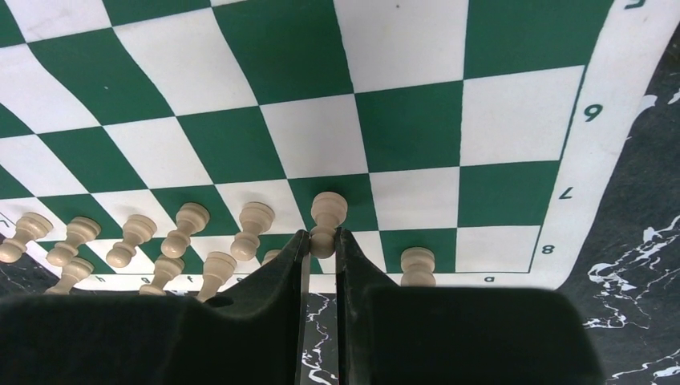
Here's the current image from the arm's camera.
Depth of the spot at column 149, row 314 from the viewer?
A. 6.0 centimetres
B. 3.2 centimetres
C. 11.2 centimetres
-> B.
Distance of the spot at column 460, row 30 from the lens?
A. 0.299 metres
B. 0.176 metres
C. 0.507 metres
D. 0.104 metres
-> D.
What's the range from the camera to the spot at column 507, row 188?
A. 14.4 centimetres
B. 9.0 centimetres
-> A.
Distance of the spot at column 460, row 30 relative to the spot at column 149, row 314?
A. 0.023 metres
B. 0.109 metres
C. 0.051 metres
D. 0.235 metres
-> B.
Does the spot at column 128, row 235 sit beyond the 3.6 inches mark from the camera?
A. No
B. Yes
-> B.
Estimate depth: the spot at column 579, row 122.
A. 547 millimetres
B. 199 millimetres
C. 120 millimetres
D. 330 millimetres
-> C.
